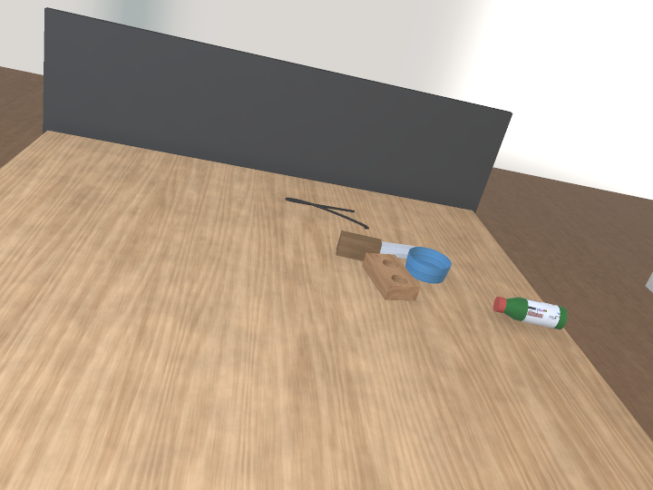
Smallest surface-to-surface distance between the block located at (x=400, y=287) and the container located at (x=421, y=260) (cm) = 2.9
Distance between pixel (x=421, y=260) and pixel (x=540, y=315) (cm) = 27.0
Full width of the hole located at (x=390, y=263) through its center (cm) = 3.3
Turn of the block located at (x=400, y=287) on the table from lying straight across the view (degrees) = 72
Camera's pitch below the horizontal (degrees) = 25
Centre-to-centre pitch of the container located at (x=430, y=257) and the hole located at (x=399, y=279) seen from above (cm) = 14.0
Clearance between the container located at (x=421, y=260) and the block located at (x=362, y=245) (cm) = 6.0
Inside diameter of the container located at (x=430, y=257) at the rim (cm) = 8.9
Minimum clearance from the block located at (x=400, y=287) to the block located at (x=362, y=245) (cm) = 1.2
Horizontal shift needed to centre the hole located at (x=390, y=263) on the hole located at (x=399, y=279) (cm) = 5.9
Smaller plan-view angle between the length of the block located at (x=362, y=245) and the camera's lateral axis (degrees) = 1
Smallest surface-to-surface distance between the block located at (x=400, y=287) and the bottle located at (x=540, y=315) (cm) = 15.8
